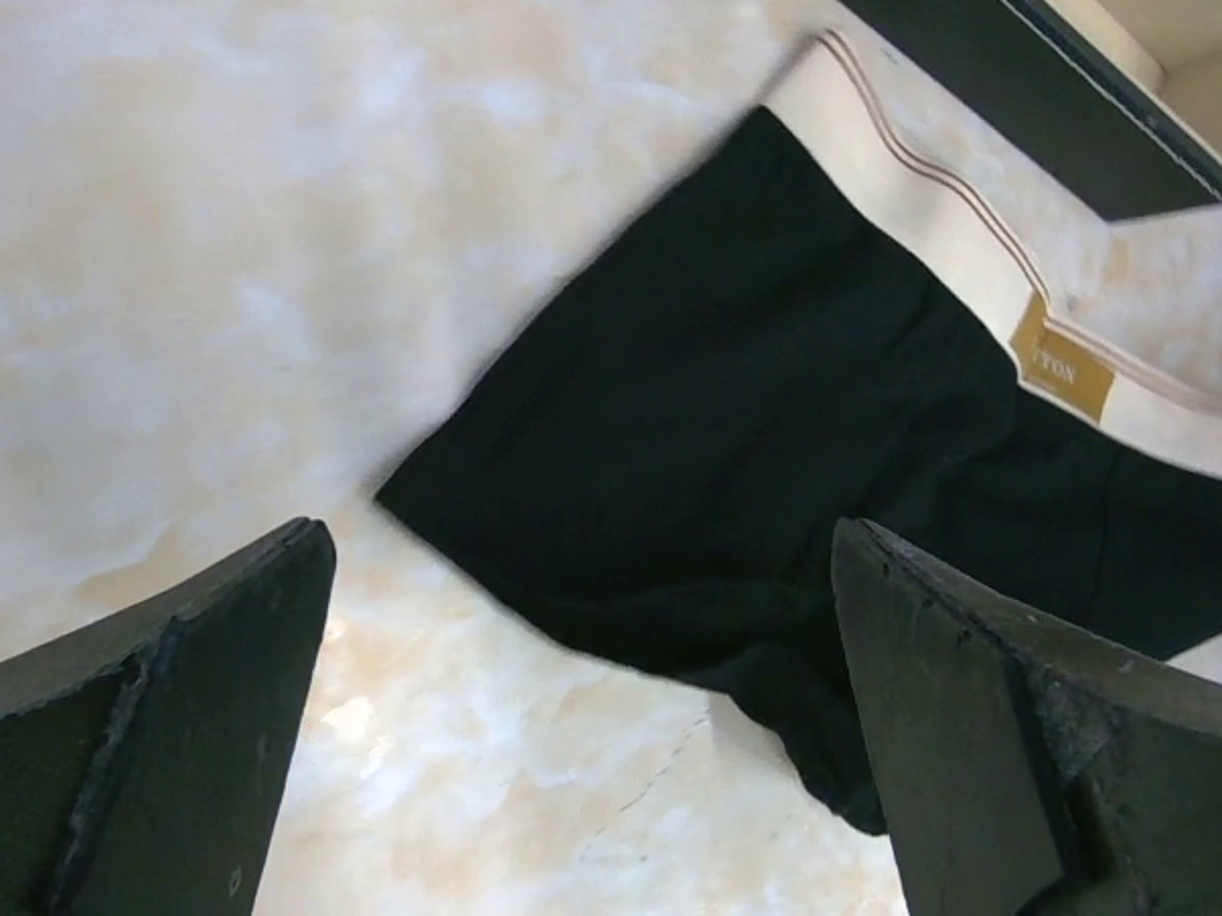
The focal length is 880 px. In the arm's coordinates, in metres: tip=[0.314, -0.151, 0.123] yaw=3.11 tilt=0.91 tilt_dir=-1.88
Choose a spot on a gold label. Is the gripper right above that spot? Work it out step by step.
Gold label: at (1066, 369)
Spot straight below the gripper: (451, 494)
Error right in the picture ≈ 0.221 m
Error up in the picture ≈ 0.041 m
Picture right, in the arm's axes = (cos(yaw), sin(yaw)) = (cos(3.11), sin(3.11)) = (-1.000, 0.032)
Picture up, in the arm's axes = (-sin(yaw), cos(yaw)) = (-0.032, -1.000)
Move = error right · picture right + error up · picture up = 0.221 · (-1.000, 0.032) + 0.041 · (-0.032, -1.000) = (-0.222, -0.034) m
Goal = tip + move = (0.314, -0.151) + (-0.222, -0.034) = (0.092, -0.185) m
Length of the move = √((-0.222)² + (-0.034)²) = 0.225 m
Lined up (within 0.02 m)? 0.225 ≥ 0.02, so no
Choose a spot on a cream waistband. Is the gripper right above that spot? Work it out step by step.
Cream waistband: at (1168, 420)
Spot straight below the gripper: (451, 494)
Error right in the picture ≈ 0.266 m
Error up in the picture ≈ 0.023 m
Picture right, in the arm's axes = (cos(yaw), sin(yaw)) = (cos(3.11), sin(3.11)) = (-1.000, 0.032)
Picture up, in the arm's axes = (-sin(yaw), cos(yaw)) = (-0.032, -1.000)
Move = error right · picture right + error up · picture up = 0.266 · (-1.000, 0.032) + 0.023 · (-0.032, -1.000) = (-0.267, -0.014) m
Goal = tip + move = (0.314, -0.151) + (-0.267, -0.014) = (0.047, -0.165) m
Length of the move = √((-0.267)² + (-0.014)²) = 0.267 m
Lined up (within 0.02 m)? 0.267 ≥ 0.02, so no
